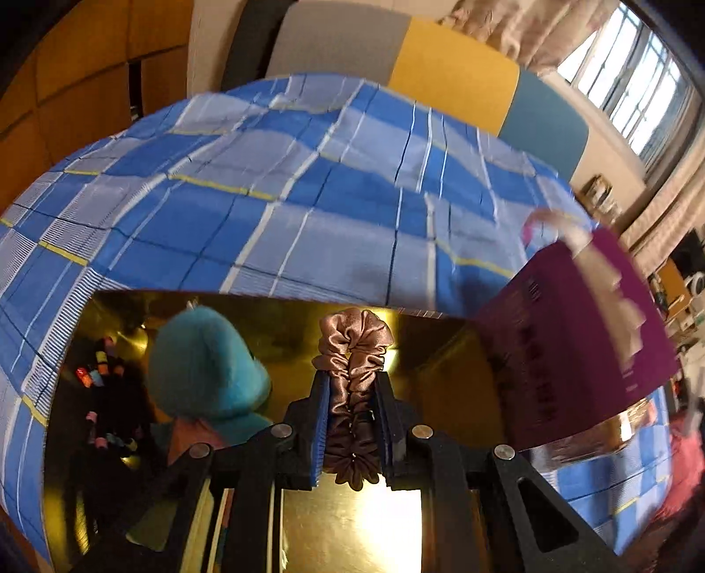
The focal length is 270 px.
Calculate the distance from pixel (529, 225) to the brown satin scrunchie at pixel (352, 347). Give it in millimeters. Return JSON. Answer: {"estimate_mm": 119}
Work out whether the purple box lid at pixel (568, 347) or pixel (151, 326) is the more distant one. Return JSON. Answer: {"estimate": "pixel (151, 326)"}
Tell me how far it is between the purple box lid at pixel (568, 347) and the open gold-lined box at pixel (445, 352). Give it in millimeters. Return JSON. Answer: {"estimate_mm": 101}
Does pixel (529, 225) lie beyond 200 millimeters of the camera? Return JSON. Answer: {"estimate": false}
